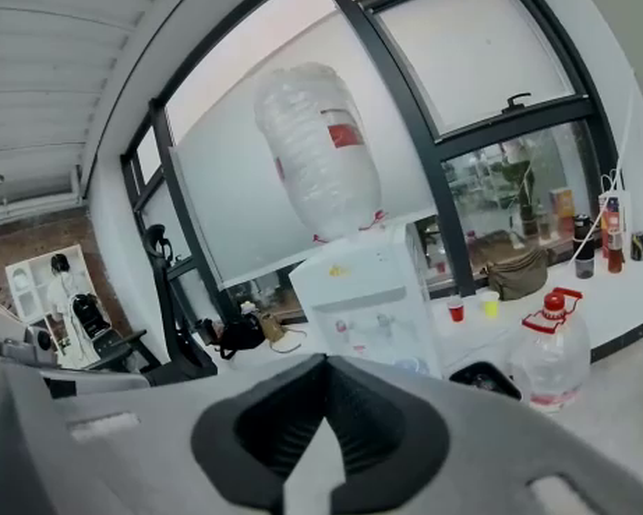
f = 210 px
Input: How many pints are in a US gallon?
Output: 8 pints
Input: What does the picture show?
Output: A gripper's wide-angle view of a white water dispenser with a large bottle on top, beside windows and a white counter holding cups and other items.
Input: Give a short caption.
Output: Water dispenser by the office windows
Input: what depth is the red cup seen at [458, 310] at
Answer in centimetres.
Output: Somewhere near 74.1 centimeters.
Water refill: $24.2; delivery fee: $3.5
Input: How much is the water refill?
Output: $24.2
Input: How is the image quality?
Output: Somewhat soft, with fisheye distortion
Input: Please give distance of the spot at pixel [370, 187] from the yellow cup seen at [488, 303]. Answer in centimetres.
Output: Around 65.8 centimeters.
